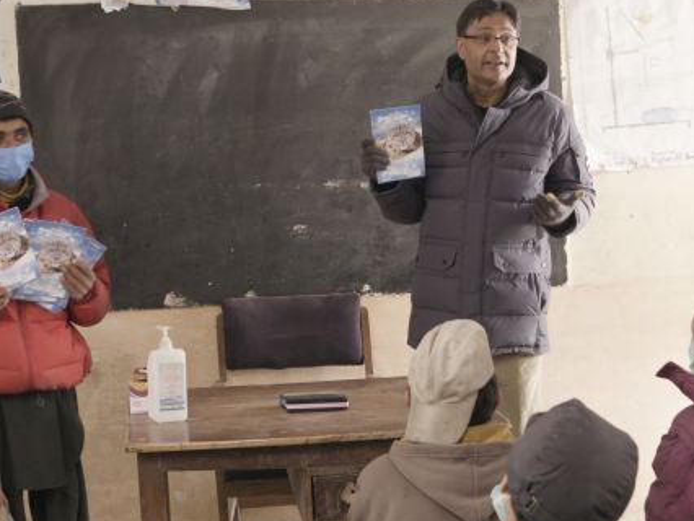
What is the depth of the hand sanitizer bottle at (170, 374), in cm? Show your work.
Edge pixels: (166, 326), (168, 422)
Physical size: about 26.0 cm
Apparent size = sqrt((168 - 166)^2 + (422 - 326)^2) = 96 px
Focal length: about 1480 px
Distance from the camera = focal length * physical size / apparent size = 1480 * 26.0 / 96 = 400.8 cm
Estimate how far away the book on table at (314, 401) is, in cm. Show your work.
Edge pixels: (279, 404), (349, 401)
Physical size: about 19.5 cm
Apparent size = sqrt((349 - 279)^2 + (404 - 401)^2) = 70 px
Distance from the camera = focal length * physical size / apparent size = 1480 * 19.5 / 70 = 412.3 cm
